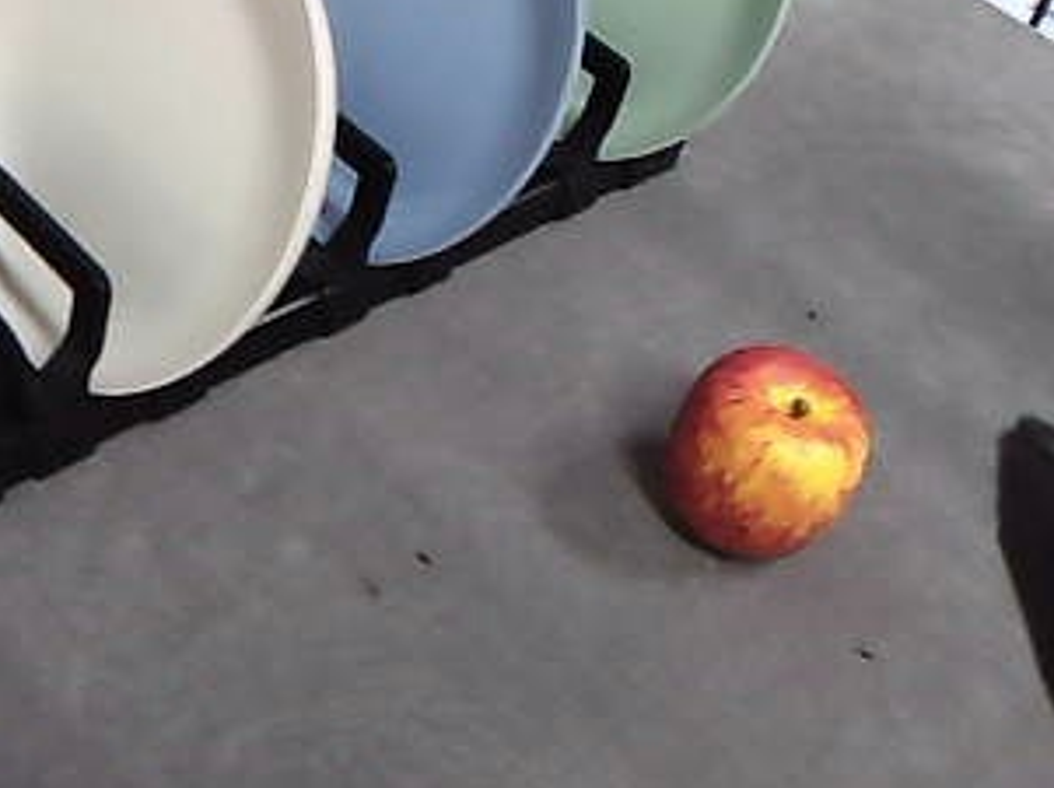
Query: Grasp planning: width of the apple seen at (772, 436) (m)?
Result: 0.069m
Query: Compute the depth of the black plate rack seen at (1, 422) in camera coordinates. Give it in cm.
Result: 54.4cm
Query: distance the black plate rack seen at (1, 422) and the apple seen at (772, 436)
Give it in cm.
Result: 27.1cm
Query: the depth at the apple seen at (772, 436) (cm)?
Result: 57.5cm
